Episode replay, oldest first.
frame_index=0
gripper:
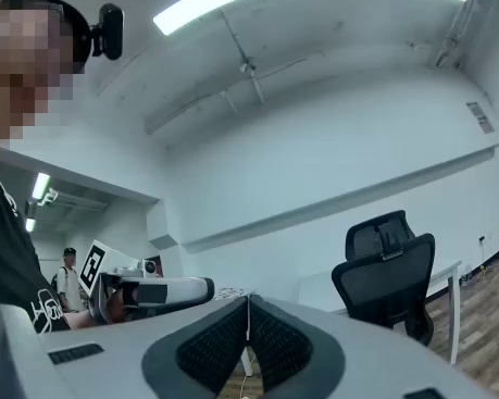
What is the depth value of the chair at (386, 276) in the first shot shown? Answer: Approximately 1.7 ft
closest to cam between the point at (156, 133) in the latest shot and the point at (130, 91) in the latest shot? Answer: The point at (130, 91) in the latest shot
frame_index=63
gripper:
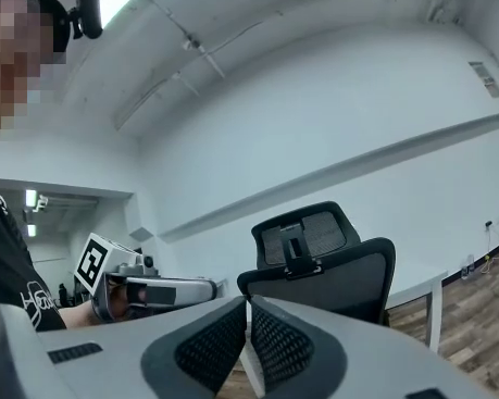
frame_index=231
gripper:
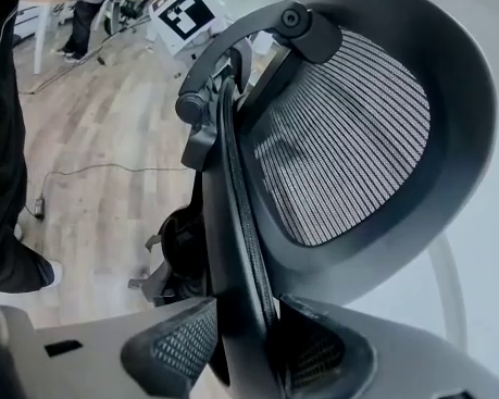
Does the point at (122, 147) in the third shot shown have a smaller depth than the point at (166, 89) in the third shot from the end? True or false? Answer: True
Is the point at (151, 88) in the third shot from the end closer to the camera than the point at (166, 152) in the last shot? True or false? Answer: False
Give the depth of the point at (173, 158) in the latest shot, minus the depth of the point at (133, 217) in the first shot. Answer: -3.0 ft
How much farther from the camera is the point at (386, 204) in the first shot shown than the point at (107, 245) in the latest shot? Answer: 2.1 ft
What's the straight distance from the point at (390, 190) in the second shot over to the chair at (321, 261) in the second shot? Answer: Approximately 4.1 ft
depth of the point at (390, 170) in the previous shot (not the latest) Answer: Approximately 3.7 ft
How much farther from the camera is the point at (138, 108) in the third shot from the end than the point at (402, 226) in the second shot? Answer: 2.3 ft
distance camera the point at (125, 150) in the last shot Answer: Approximately 3.5 ft
